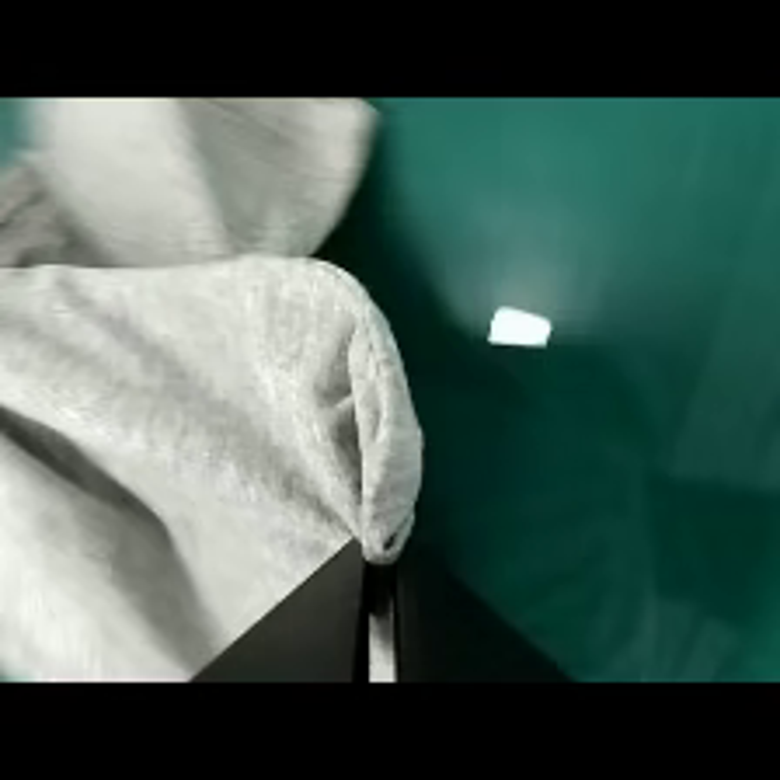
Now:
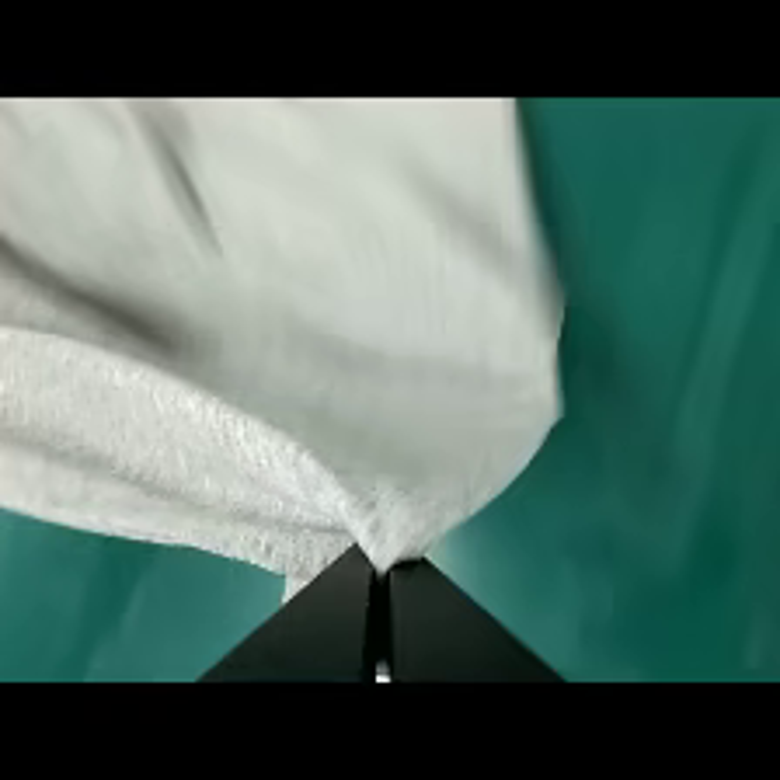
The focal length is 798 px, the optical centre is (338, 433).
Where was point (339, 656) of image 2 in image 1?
on the gripper
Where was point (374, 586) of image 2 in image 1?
on the gripper
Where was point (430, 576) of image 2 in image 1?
on the gripper
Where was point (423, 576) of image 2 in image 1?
on the gripper
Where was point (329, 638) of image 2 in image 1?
on the gripper
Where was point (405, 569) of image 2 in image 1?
on the gripper
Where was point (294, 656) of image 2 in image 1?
on the gripper
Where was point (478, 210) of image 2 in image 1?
out of view
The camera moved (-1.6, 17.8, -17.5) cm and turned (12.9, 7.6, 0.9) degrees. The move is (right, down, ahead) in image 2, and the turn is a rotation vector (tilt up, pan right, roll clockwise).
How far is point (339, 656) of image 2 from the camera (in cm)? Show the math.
In image 1: it moves with the camera, so can't triangulate
Estimated depth ≈ 11.4 cm
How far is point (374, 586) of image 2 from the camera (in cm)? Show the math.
In image 1: it moves with the camera, so can't triangulate
Estimated depth ≈ 14.4 cm
